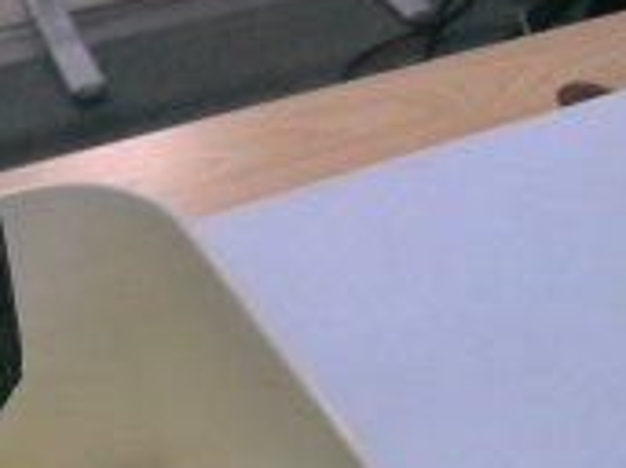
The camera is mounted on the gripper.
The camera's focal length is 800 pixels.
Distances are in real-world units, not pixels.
- How far apart, point to point, are point (x=140, y=206) and point (x=528, y=206)? A rough figure will do.
- 0.29 m
- Length of the straight line joining point (x=148, y=294) and point (x=239, y=12)? A rough figure will do.
- 1.73 m
- Depth reading at point (x=118, y=60)? A rough figure will do.
- 1.68 m
- What's the depth of point (x=239, y=12) in this frame? A rough figure will do.
- 1.87 m
- Tell me the distance from the viewpoint to point (x=27, y=93). A rough figure will do.
- 1.58 m
- Quick sanity check: point (x=140, y=206) more than 0.12 m out from the camera? Answer yes or no.
- Yes
